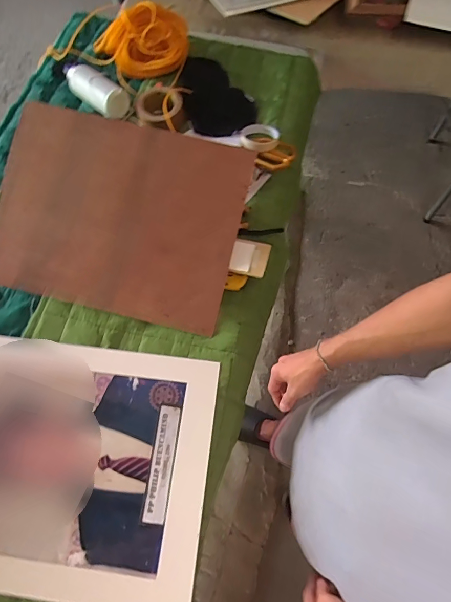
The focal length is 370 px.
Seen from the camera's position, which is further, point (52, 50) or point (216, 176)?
point (52, 50)

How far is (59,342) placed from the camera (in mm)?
642

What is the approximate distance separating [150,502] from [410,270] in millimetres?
1388

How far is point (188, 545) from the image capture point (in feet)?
1.794

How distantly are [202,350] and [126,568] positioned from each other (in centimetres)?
33.0

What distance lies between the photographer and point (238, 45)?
978mm

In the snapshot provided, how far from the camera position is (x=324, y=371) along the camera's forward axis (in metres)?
0.525

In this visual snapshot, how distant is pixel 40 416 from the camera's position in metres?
0.610

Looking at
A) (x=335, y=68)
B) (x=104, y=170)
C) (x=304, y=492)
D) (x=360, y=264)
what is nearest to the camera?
(x=304, y=492)

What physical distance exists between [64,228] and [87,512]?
1.554 ft

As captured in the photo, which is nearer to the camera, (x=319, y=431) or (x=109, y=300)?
(x=319, y=431)

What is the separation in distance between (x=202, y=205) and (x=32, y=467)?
1.722 ft

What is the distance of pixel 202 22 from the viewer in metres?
1.018

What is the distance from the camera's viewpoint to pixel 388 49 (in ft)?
3.130

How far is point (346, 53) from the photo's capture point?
1000mm

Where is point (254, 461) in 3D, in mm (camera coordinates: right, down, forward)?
(95, 535, 1252)

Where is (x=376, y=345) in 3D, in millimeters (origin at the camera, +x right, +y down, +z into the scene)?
(186, 55, 462)

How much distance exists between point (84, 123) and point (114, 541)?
0.699 meters

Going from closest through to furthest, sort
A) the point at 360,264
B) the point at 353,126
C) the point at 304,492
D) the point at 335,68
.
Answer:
the point at 304,492 < the point at 335,68 < the point at 360,264 < the point at 353,126

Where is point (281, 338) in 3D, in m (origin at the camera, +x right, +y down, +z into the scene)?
(0.213, 0.143, 1.419)

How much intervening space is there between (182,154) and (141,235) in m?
0.166

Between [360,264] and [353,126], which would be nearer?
[360,264]

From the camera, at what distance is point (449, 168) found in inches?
73.42
